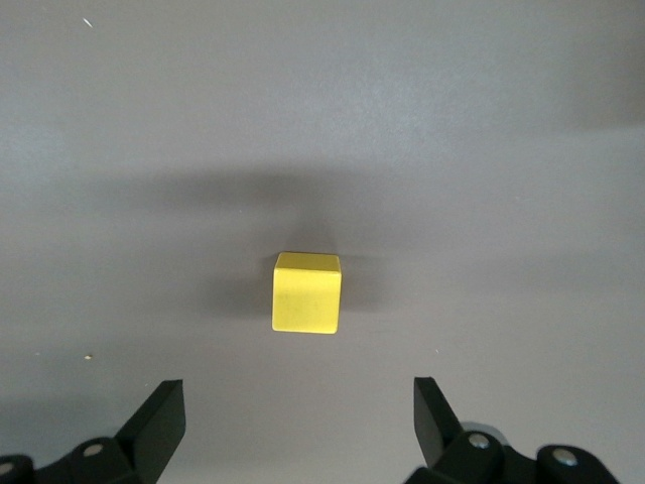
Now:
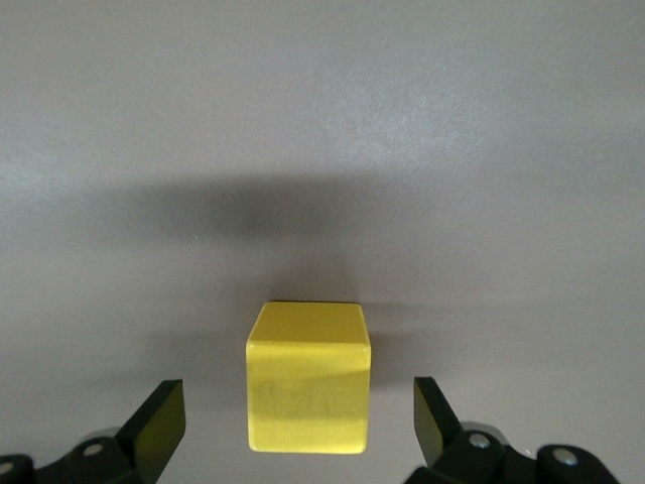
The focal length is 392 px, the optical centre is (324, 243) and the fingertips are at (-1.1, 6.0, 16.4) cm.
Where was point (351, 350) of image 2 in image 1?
[330, 275]
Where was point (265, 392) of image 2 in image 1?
[283, 297]
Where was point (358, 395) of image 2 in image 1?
[334, 300]
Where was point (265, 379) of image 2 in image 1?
[283, 290]
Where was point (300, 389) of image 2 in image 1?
[302, 296]
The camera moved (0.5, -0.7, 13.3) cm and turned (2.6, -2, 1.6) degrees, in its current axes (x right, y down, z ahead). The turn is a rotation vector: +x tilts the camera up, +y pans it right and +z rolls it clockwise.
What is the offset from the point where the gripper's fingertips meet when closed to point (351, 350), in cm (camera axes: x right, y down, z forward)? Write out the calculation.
In image 1: (330, 275)
Lens distortion: small
With the camera's turn undone = (330, 275) rotated by (-2.6, 2, -1.6) degrees = (345, 293)
Parallax in y = 293 - 350 = -57 px
Pixels from centre = 293 - 243 = 50 px
Depth = (focal length × move down - pixels from centre × move ahead) / parallax = (392 × (-0.7) - 50 × 13.3) / (-57) = (-274.4 - 665) / (-57) = -939.4 / (-57) = 16.5 cm
Right of the camera = (x - centre x) × depth / focal length = (351 - 324) × 16.5 / 392 = 1.1 cm
Down from the camera = (y - centre y) × depth / focal length = (350 - 243) × 16.5 / 392 = 4.5 cm
Offset = (right, down, depth) - fingertips = (1.1, 4.5, 16.5) - (-1.1, 6.0, 16.4) = (2.2, -1.5, 0.1) cm
Between the fingers? maybe
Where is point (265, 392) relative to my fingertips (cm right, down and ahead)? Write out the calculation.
In image 1: (283, 297)
Lens distortion: small
With the camera's turn undone = (283, 297) rotated by (-2.6, 2, -1.6) degrees = (298, 316)
Parallax in y = 316 - 392 = -76 px
Pixels from centre = 316 - 243 = 73 px
Depth = (focal length × move down - pixels from centre × move ahead) / parallax = (392 × (-0.7) - 73 × 13.3) / (-76) = (-274.4 - 970.9) / (-76) = -1245.3 / (-76) = 16.4 cm
Right of the camera = (x - centre x) × depth / focal length = (265 - 324) × 16.4 / 392 = -2.5 cm
Down from the camera = (y - centre y) × depth / focal length = (392 - 243) × 16.4 / 392 = 6.2 cm
Offset = (right, down, depth) - fingertips = (-2.5, 6.2, 16.4) - (-1.1, 6.0, 16.4) = (-1.4, 0.2, 0.0) cm
Between the fingers? yes
